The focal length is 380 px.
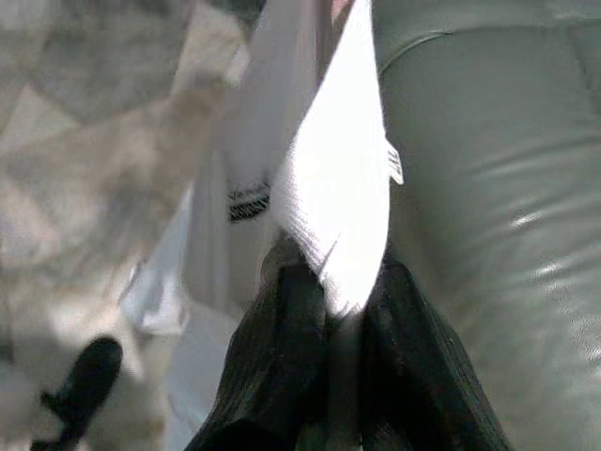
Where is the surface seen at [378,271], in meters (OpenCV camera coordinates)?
(0.014, 0.009, 0.068)

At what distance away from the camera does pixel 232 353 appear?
0.205 feet

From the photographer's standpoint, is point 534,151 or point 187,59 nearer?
point 534,151

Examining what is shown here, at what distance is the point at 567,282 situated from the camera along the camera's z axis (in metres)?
0.317

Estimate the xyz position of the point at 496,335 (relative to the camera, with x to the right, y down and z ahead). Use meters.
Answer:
(0.176, 0.104, 0.343)

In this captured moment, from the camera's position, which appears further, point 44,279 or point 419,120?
point 44,279

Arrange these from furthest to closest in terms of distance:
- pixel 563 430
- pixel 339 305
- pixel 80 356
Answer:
pixel 80 356 → pixel 563 430 → pixel 339 305

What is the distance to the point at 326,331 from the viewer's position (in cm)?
6.5

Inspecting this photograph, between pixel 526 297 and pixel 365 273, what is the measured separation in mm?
319

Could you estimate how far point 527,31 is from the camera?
424mm

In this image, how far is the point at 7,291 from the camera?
634 millimetres

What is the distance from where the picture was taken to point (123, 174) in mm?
726

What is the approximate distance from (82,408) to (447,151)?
625mm

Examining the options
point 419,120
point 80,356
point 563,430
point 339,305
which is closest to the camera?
point 339,305

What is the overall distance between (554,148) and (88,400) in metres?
0.700

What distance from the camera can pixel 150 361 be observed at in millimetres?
621

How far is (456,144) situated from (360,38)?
316mm

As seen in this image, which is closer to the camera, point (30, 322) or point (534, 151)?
point (534, 151)

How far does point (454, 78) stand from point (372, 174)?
1.195ft

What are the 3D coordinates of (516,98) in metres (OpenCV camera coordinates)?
(0.214, -0.123, 0.378)

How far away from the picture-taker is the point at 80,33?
853 mm

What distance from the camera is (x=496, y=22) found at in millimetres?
416

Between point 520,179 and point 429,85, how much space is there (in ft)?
0.423
